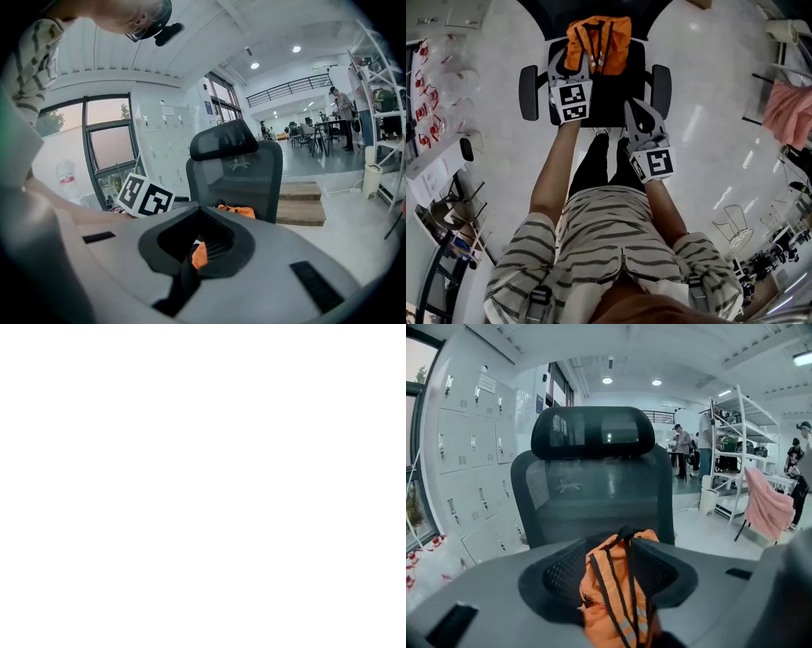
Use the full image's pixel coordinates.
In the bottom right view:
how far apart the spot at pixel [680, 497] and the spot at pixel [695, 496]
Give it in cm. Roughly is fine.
33 cm
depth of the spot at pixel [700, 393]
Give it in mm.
4105 mm
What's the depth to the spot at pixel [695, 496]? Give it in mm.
1718 mm
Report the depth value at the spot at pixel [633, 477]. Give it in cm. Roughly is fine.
35 cm
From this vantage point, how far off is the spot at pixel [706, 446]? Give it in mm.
1768 mm
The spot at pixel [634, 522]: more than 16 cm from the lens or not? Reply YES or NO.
YES
